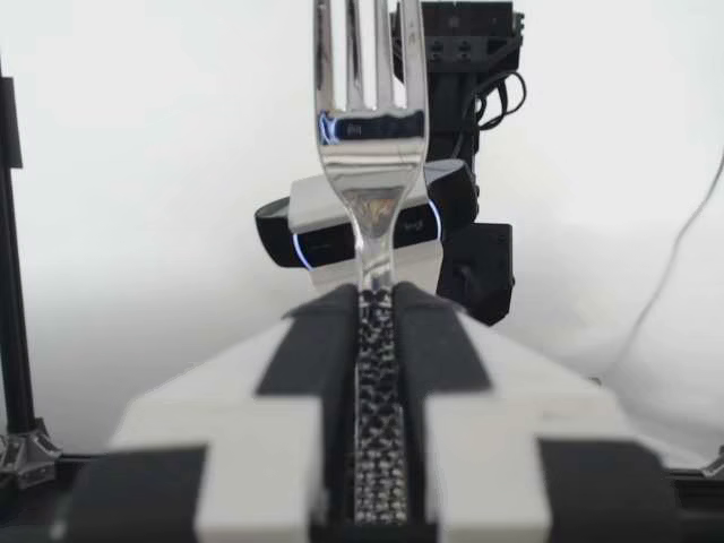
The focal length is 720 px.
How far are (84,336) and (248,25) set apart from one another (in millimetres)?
407

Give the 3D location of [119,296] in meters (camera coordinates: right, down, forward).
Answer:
(-0.309, 0.035, 0.842)

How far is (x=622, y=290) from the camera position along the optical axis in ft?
2.76

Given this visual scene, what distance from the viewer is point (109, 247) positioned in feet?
2.72

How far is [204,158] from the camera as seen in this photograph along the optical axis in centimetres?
81.6

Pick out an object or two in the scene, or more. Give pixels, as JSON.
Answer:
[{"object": "stand", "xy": [489, 272]}, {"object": "fork", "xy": [371, 171]}]

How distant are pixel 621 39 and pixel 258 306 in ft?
1.66

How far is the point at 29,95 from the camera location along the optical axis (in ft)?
2.60

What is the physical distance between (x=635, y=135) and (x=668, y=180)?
0.07 m

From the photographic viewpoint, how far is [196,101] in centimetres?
80.2

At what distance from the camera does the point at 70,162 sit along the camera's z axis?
0.81 metres

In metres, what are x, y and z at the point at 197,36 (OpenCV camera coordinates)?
(-0.204, -0.252, 0.789)

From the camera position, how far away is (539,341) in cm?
85.7

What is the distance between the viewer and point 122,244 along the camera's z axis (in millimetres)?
830

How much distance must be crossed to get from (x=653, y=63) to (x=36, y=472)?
774 millimetres
